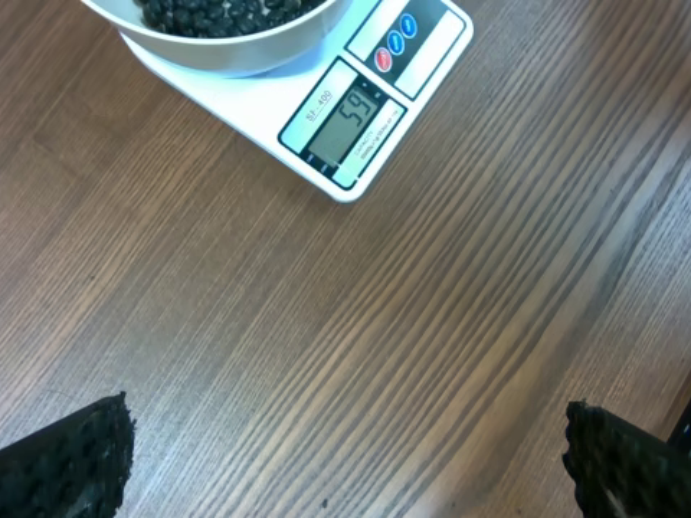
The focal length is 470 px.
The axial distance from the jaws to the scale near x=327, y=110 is 22.6 cm.
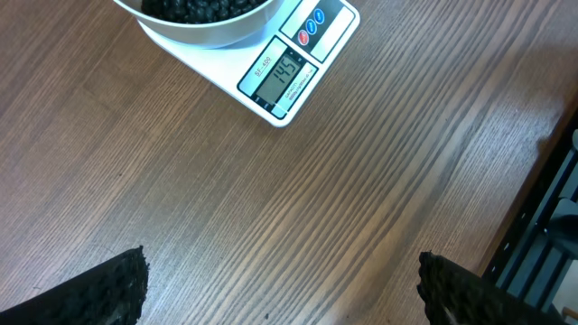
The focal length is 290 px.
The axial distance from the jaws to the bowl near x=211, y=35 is 16.6 cm.
